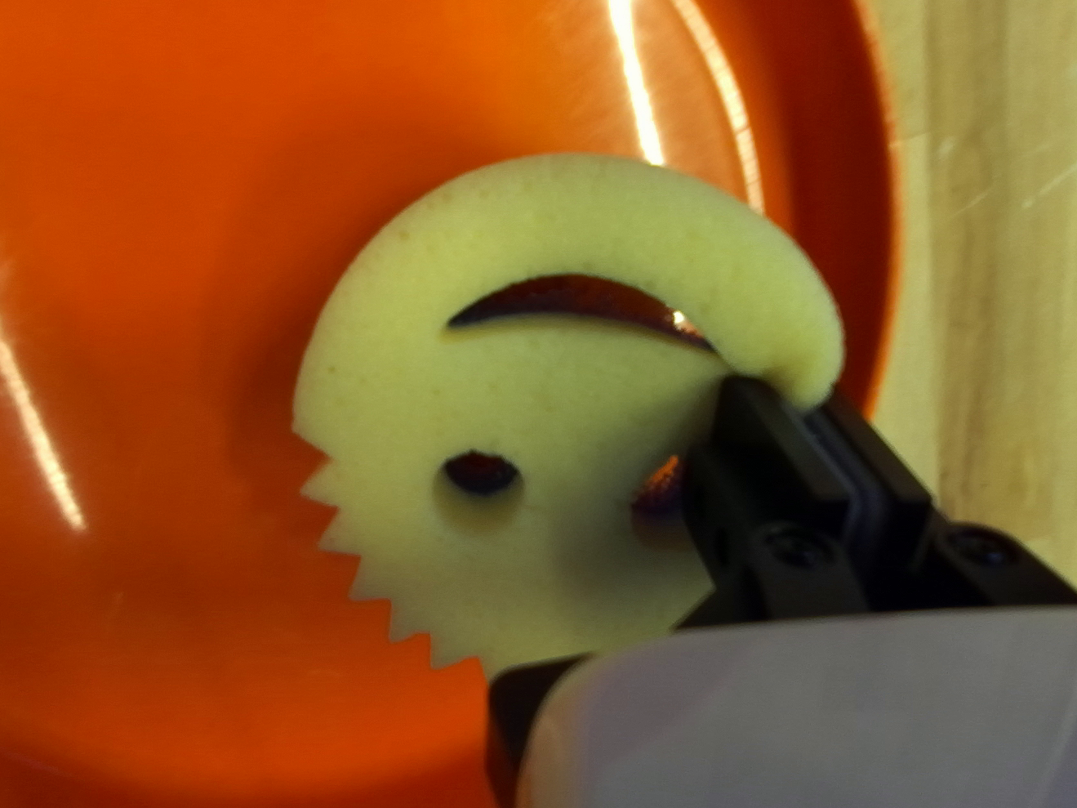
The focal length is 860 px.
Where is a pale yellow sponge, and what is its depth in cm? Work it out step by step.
Location: (573, 389)
Endpoints: (402, 637), (683, 173)
Apparent span = √((683 − 402)² + (637 − 173)²) = 542 px
Physical span ≈ 10.1 cm
Distance = focal length × physical span / apparent span = 860 × 10.1 / 542 = 16.0 cm
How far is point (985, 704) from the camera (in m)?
0.070
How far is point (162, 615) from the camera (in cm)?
20.4
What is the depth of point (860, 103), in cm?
16.9
